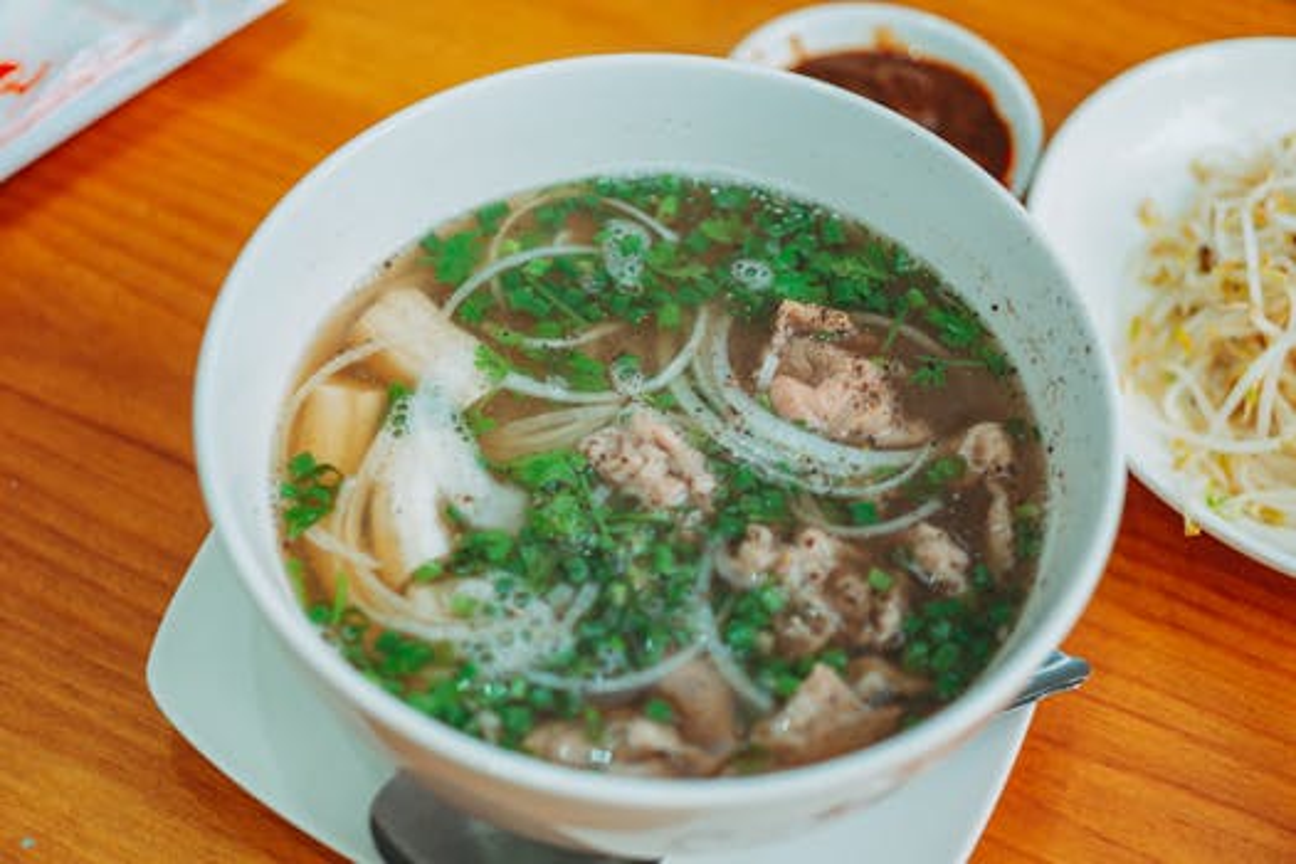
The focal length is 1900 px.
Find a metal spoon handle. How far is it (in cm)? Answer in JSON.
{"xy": [1052, 680], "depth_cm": 39.6}
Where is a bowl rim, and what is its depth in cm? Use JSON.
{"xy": [586, 781], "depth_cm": 31.9}
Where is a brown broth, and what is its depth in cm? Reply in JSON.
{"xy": [680, 527], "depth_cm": 39.9}
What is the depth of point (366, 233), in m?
0.429
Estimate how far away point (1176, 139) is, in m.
0.589
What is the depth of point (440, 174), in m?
0.437
